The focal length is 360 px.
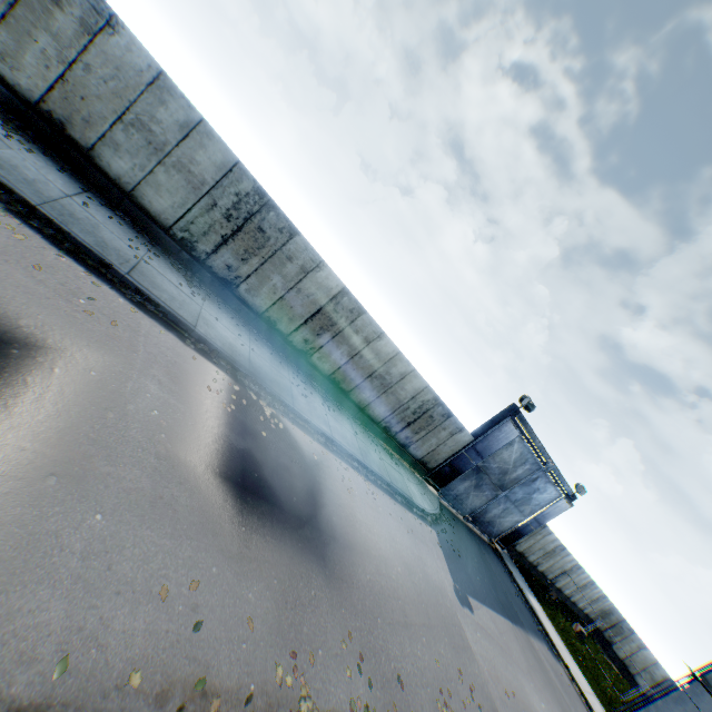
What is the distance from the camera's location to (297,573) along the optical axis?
6566mm

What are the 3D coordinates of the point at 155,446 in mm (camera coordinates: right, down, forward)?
(-3252, 1468, 5766)

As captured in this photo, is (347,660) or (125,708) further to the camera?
(347,660)

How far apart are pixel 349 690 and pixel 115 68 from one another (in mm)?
13712

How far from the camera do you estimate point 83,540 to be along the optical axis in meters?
4.04

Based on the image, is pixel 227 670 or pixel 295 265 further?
pixel 295 265

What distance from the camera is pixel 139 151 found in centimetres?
931

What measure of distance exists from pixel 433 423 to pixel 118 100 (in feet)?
51.8

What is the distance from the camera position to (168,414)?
21.4ft

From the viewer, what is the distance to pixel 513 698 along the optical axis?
1076cm

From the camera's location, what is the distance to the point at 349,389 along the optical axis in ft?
48.7

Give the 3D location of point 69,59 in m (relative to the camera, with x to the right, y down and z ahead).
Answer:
(-6.58, -6.81, 8.18)

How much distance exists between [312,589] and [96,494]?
163 inches

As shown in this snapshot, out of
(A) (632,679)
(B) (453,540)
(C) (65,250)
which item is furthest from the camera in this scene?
(A) (632,679)

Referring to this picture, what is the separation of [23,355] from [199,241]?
22.1 feet

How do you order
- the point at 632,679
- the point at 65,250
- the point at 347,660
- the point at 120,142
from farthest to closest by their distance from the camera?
1. the point at 632,679
2. the point at 120,142
3. the point at 65,250
4. the point at 347,660

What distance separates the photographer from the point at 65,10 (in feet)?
25.6

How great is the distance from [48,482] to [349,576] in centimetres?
612

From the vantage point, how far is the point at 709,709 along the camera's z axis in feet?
58.1

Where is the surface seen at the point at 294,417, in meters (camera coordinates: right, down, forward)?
(-1.90, 1.90, 10.95)

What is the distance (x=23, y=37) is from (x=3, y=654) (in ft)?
37.9

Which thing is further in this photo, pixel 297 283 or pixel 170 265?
pixel 297 283

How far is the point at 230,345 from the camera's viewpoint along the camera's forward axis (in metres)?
10.1
